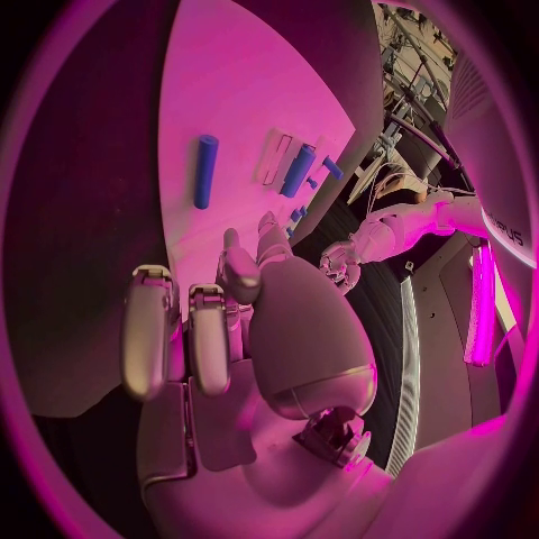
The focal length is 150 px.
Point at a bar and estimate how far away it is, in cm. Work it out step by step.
Location: (206, 171)
Edges: (197, 208), (210, 135)
Apparent size = √((210 − 197)² + (208 − 135)²) = 74 px
Real size ≈ 5.0 cm
Depth = focal length × real size / apparent size = 150 × 5.0 / 74 = 10.1 cm
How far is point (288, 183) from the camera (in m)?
0.186
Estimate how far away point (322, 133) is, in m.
0.189
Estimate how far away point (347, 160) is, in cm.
38.2
